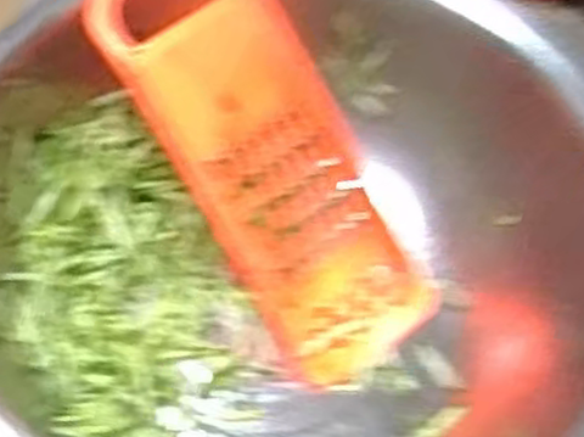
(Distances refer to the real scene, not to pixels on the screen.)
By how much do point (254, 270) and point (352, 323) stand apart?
0.204 feet

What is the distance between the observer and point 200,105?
46.3 cm

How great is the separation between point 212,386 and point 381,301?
10.3cm

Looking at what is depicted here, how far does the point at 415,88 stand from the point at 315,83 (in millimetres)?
70

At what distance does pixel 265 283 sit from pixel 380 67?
5.79 inches

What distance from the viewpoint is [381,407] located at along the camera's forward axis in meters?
0.495

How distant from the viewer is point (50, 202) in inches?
19.27

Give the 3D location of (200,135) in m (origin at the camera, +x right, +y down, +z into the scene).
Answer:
(-0.047, -0.042, 0.465)

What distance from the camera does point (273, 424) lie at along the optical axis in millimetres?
480

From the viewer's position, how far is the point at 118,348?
1.562ft

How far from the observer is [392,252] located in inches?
20.20

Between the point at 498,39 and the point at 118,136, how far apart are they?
20.6cm

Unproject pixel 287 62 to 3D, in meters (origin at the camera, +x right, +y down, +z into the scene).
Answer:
(-0.003, -0.080, 0.484)

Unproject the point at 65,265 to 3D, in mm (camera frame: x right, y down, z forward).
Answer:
(-125, 26, 488)

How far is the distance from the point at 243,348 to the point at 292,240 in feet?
0.226

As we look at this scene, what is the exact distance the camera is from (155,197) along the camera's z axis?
0.520 metres

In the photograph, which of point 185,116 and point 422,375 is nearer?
point 185,116

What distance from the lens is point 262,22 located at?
0.478 metres

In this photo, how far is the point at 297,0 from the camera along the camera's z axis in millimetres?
526

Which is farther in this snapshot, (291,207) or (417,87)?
(417,87)

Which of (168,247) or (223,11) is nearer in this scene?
(223,11)
